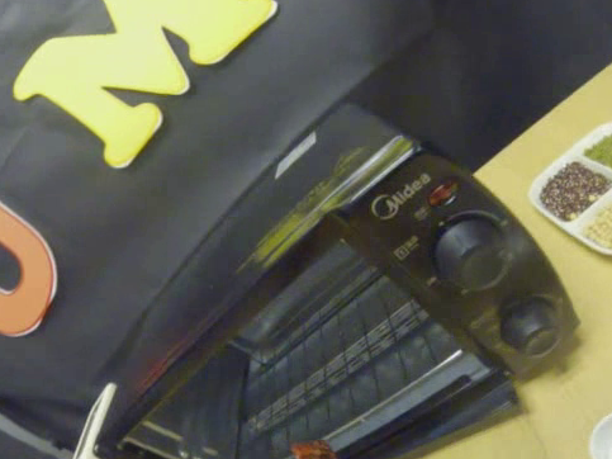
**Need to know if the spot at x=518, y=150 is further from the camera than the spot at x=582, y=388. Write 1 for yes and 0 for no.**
1

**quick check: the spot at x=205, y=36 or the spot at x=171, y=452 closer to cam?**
the spot at x=171, y=452

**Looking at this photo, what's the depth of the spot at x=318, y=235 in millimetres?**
184 millimeters

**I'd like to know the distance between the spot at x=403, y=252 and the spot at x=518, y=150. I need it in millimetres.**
402 millimeters

